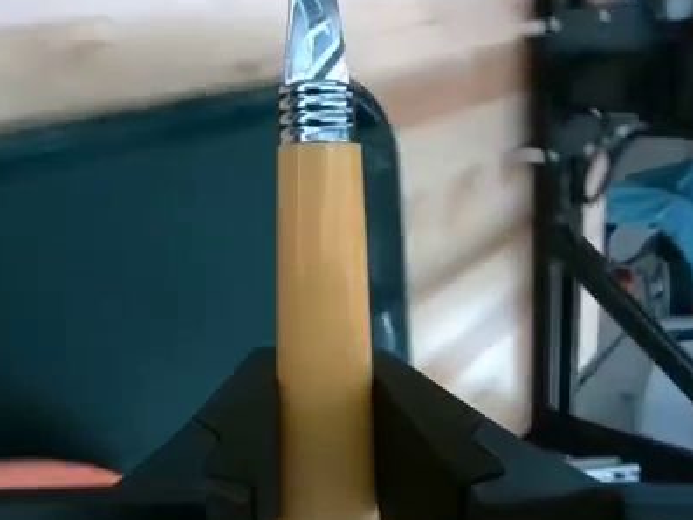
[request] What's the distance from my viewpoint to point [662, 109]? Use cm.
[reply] approx. 48.8 centimetres
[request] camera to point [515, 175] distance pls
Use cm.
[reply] approx. 54.0 centimetres
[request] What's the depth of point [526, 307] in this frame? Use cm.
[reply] approx. 60.6 centimetres
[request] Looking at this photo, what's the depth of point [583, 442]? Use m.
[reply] approx. 0.634 metres
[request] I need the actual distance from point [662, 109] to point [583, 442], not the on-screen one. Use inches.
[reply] approx. 13.6 inches
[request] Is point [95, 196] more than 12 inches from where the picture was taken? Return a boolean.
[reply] false
